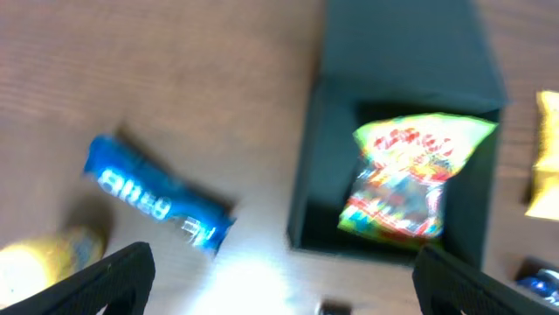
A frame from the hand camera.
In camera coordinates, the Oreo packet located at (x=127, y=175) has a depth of 305 millimetres.
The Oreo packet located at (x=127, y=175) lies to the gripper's left.
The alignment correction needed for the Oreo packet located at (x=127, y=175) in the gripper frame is 167 millimetres left and 79 millimetres down.
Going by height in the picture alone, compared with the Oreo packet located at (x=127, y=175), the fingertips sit lower.
